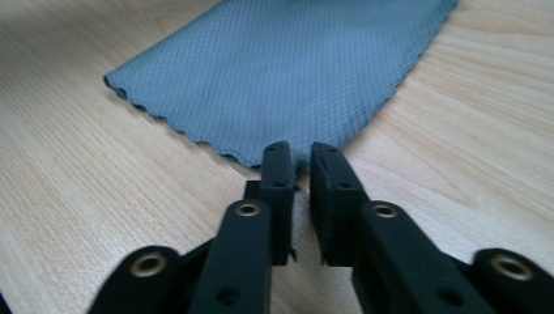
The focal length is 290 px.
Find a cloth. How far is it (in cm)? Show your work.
Pixel: (280, 69)
Opposite edges: (111, 86), (395, 86)
Apparent span = 395 - 111 = 284 px
Real span ≈ 14.5 cm
Distance = focal length · real span / apparent span = 290 · 14.5 / 284 = 14.8 cm
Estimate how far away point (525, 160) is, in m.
0.117
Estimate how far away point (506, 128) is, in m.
0.126
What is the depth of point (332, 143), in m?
0.110
